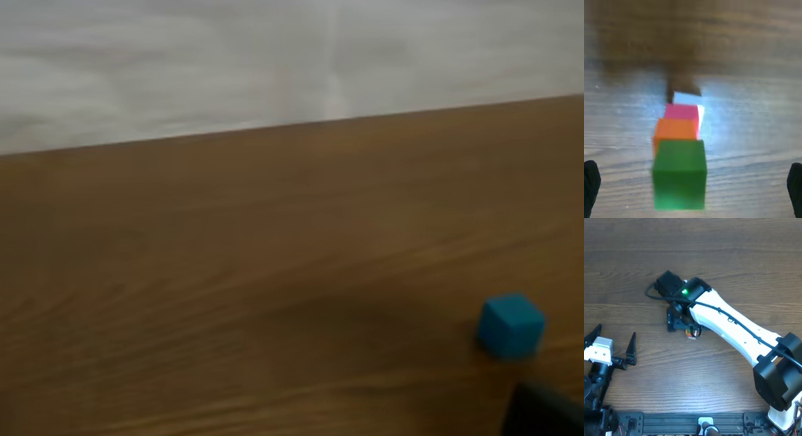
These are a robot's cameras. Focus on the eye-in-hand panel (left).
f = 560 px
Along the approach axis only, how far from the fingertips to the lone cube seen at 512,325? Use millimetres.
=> About 200 millimetres
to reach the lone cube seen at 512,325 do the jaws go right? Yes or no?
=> Yes
